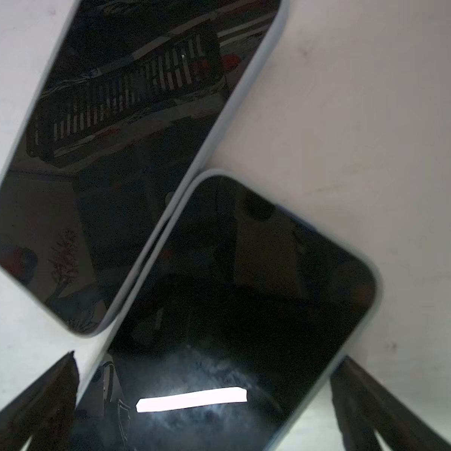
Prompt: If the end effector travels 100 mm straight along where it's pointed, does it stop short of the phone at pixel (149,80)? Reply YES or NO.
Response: NO

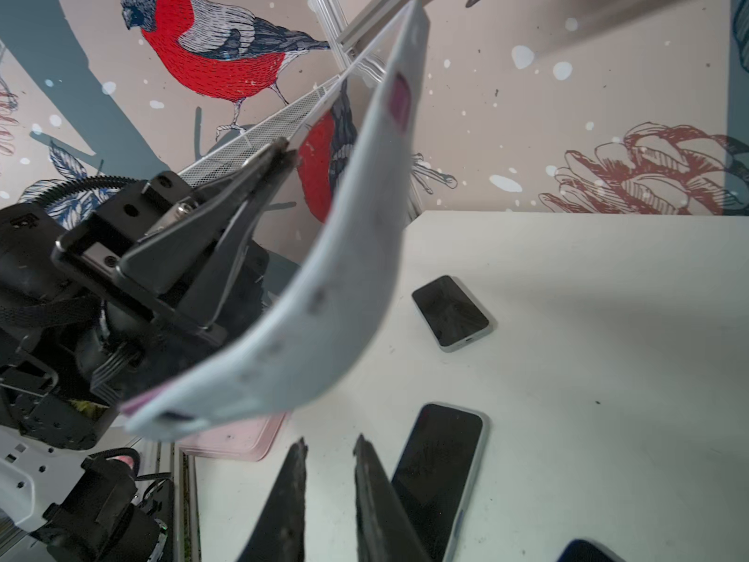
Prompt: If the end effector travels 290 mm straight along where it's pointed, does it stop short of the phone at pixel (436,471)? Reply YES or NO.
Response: NO

